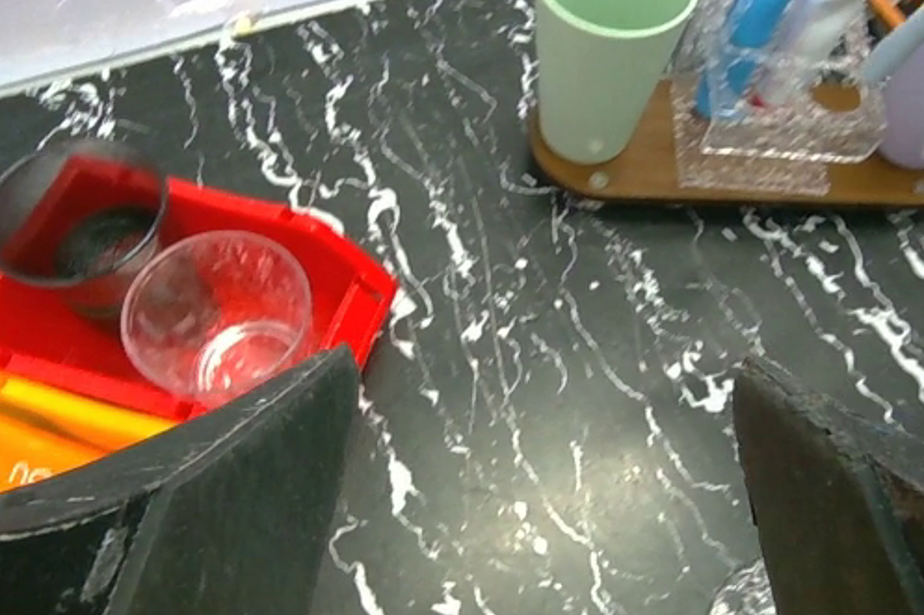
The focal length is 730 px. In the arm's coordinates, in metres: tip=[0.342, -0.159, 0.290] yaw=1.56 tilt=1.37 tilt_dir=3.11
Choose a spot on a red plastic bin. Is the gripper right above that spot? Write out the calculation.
Red plastic bin: at (25, 331)
Going straight down, the gripper lands at: (493, 555)
Gap right in the image: about -0.234 m
Gap up in the image: about 0.088 m
Image right, in the arm's axes = (cos(yaw), sin(yaw)) = (cos(1.56), sin(1.56)) = (0.011, 1.000)
Image up, in the arm's axes = (-sin(yaw), cos(yaw)) = (-1.000, 0.011)
Move = gap right * image right + gap up * image up = -0.234 * (0.011, 1.000) + 0.088 * (-1.000, 0.011) = (-0.091, -0.233) m
Target = tip + move = (0.342, -0.159) + (-0.091, -0.233) = (0.251, -0.392) m
Distance to move = sqrt((-0.091)^2 + (-0.233)^2) = 0.250 m
Lined up (within 0.02 m)? 0.250 >= 0.02, so no
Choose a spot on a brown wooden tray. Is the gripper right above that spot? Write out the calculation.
Brown wooden tray: at (644, 173)
Going straight down, the gripper lands at: (493, 555)
Gap right in the image: about 0.087 m
Gap up in the image: about 0.233 m
Image right, in the arm's axes = (cos(yaw), sin(yaw)) = (cos(1.56), sin(1.56)) = (0.011, 1.000)
Image up, in the arm's axes = (-sin(yaw), cos(yaw)) = (-1.000, 0.011)
Move = gap right * image right + gap up * image up = 0.087 * (0.011, 1.000) + 0.233 * (-1.000, 0.011) = (-0.232, 0.090) m
Target = tip + move = (0.342, -0.159) + (-0.232, 0.090) = (0.110, -0.069) m
Distance to move = sqrt((-0.232)^2 + 0.090^2) = 0.249 m
Lined up (within 0.02 m)? 0.249 >= 0.02, so no
